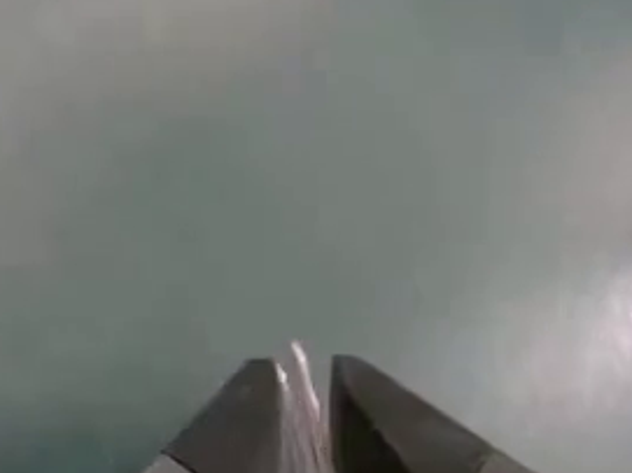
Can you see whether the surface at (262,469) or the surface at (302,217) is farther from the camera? the surface at (302,217)
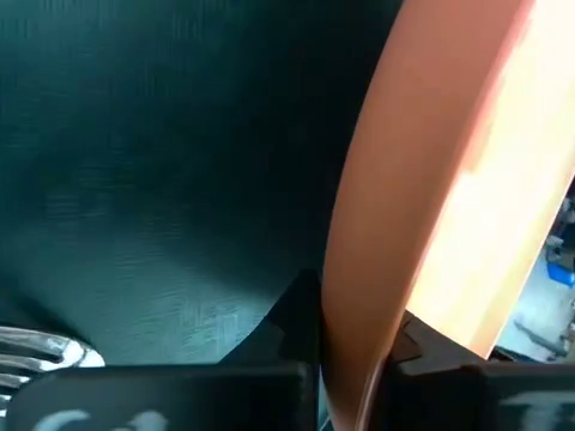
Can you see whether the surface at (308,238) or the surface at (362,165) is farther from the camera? the surface at (308,238)
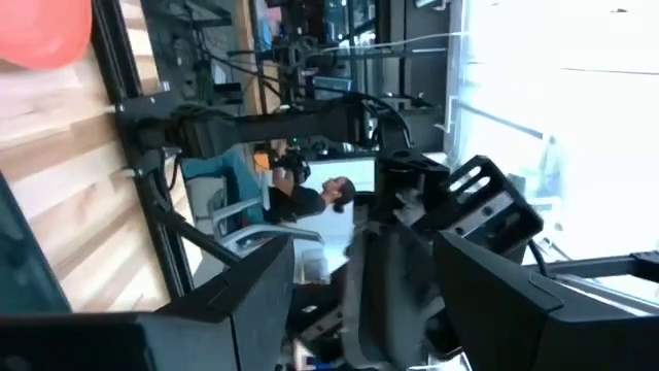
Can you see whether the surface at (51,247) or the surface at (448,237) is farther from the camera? the surface at (51,247)
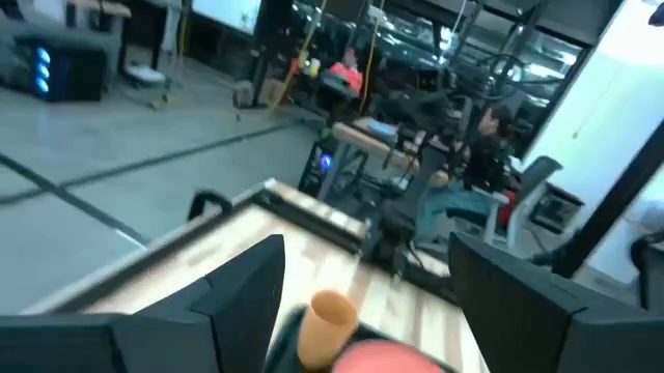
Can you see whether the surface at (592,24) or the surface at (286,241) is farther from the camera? the surface at (592,24)
